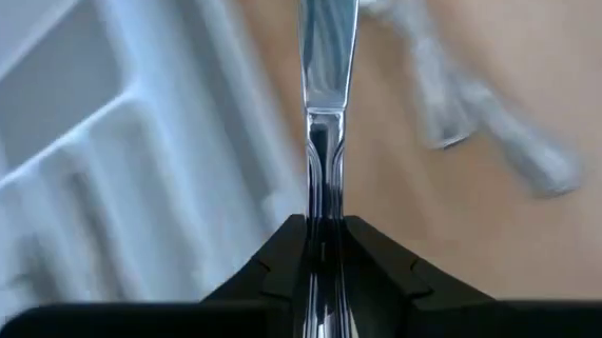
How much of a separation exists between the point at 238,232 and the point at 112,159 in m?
0.117

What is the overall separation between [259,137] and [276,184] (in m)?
0.030

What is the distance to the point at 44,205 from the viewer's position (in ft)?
0.859

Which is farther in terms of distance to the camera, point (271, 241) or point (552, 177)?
point (552, 177)

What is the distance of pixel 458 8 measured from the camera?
0.164 m

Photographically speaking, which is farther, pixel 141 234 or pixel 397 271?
pixel 141 234

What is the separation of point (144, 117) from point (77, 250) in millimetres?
109

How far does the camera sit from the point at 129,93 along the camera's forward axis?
0.783ft

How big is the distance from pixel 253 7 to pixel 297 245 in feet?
0.551

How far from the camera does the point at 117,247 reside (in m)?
0.248

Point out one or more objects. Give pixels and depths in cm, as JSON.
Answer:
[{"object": "table knife", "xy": [326, 51], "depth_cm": 9.7}]

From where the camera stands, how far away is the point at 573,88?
15.0 centimetres

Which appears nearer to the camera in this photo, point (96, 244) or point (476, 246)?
point (476, 246)

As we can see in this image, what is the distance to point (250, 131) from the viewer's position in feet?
0.676

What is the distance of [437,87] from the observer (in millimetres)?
169

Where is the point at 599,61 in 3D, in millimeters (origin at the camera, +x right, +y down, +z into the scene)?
(124, -44, 146)

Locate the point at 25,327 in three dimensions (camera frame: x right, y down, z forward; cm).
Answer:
(-2.8, 1.6, 3.3)

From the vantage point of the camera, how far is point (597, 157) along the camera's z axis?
0.489 ft
